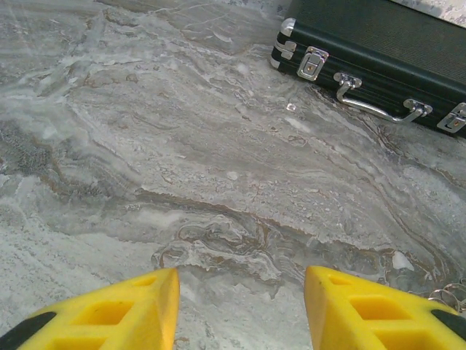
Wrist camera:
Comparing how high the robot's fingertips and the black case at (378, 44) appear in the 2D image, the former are lower.
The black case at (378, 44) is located 36.9 centimeters from the end effector's fingertips.
